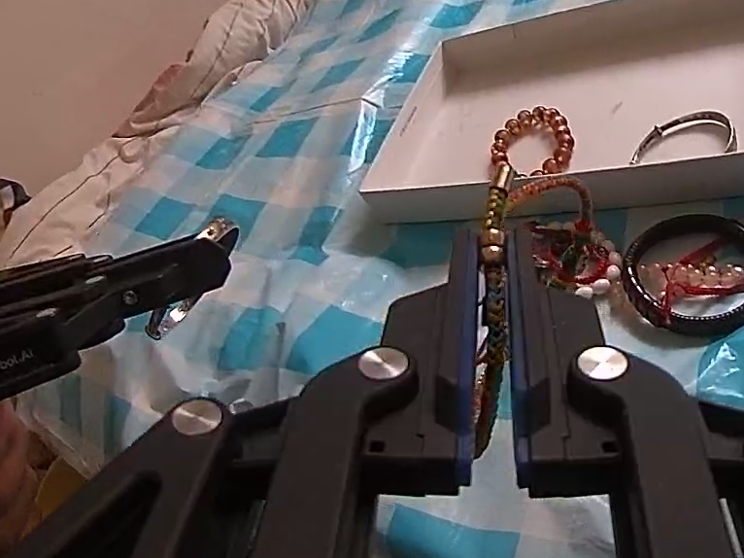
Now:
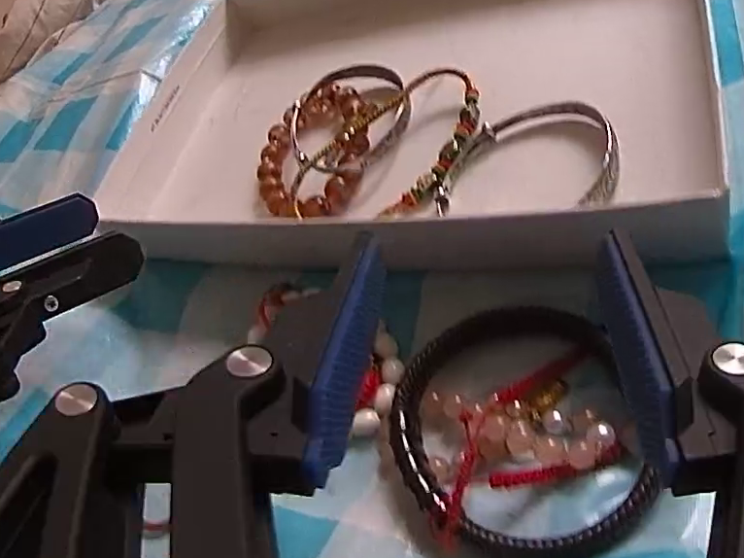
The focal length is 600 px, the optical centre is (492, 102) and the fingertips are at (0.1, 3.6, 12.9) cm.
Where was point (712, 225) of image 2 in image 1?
out of view
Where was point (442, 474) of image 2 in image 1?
[656, 300]
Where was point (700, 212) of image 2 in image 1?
out of view
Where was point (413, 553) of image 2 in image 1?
[639, 343]
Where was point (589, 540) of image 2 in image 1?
[739, 313]
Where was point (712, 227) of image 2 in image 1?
out of view
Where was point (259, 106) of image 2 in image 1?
[480, 121]
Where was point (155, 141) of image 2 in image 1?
[402, 144]
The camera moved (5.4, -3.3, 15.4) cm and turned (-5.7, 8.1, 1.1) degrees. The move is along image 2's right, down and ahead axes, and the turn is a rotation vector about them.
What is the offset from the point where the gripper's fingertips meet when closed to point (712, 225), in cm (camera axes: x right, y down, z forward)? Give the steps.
Same point in image 1: out of view, so can't triangulate
Depth ≈ 15.3 cm
Right of the camera ≈ 6.0 cm
Down from the camera ≈ 3.3 cm
Offset = (right, down, depth) - fingertips = (6.0, 3.3, 15.3) - (0.1, 3.6, 12.9) = (5.9, -0.3, 2.4) cm
Is that point where the fingertips would close? no
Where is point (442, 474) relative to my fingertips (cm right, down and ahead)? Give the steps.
Same point in image 1: (656, 300)
Lens distortion: too large to triangulate
Depth ≈ 14.3 cm
Right of the camera ≈ -1.4 cm
Down from the camera ≈ 10.3 cm
Offset = (right, down, depth) - fingertips = (-1.4, 10.3, 14.3) - (0.1, 3.6, 12.9) = (-1.5, 6.7, 1.4) cm
Is that point where the fingertips would close? no
